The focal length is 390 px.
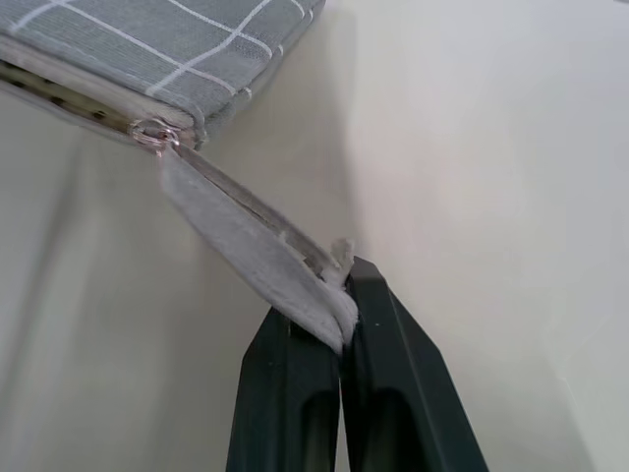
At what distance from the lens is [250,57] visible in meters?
0.117

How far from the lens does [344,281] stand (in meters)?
0.074

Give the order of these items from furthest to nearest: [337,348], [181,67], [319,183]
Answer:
1. [319,183]
2. [181,67]
3. [337,348]

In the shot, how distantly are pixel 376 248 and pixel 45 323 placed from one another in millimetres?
112

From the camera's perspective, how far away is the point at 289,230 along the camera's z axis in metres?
0.078

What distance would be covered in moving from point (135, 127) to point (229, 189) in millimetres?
26

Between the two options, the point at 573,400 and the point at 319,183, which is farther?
the point at 319,183

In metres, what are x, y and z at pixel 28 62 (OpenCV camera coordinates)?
(-0.061, -0.037, 0.083)

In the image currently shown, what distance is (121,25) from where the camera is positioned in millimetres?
98

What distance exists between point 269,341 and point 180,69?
2.79 inches

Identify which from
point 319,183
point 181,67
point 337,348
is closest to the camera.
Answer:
point 337,348

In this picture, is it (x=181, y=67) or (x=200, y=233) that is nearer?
(x=200, y=233)

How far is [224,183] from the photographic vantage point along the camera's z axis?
0.079 meters

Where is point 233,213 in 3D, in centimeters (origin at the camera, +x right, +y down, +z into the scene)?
(-1.4, -0.4, 7.1)

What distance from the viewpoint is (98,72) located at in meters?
0.084

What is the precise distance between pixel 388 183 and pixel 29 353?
0.131 meters

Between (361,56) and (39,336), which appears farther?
(361,56)

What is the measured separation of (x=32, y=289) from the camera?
0.135m

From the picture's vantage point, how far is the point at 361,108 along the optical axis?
0.160m

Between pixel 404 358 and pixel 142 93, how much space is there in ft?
0.250

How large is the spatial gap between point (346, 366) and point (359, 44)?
16.5 cm

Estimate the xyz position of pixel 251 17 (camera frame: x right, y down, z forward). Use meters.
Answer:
(-0.020, -0.073, 0.128)

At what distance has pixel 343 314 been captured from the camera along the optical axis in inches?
2.61
